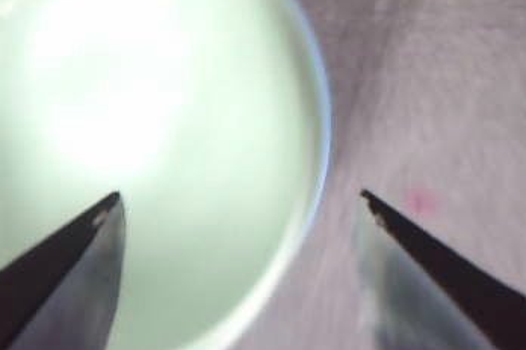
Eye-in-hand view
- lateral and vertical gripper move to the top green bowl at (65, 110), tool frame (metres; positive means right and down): (-0.060, 0.022)
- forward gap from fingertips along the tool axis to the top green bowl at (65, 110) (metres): 0.098
